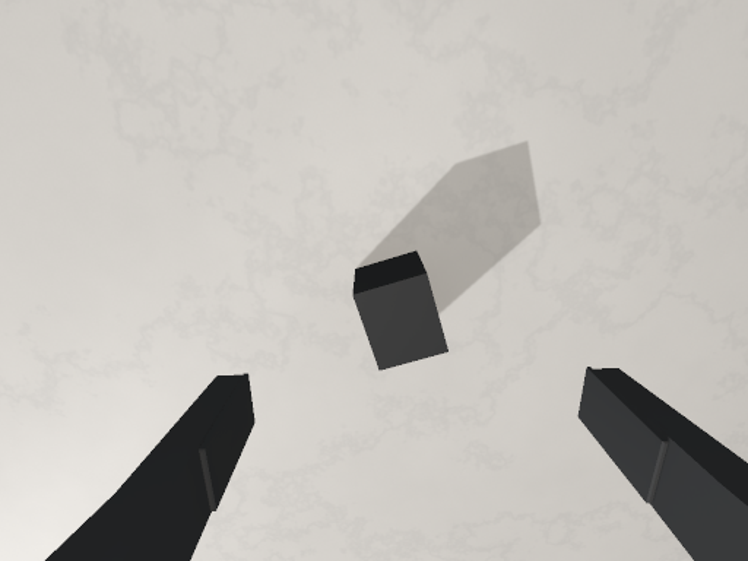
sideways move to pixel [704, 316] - 0.14 m to the right
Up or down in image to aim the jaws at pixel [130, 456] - Down
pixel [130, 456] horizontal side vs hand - Left
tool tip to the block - 0.05 m
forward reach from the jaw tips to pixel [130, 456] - 0.08 m
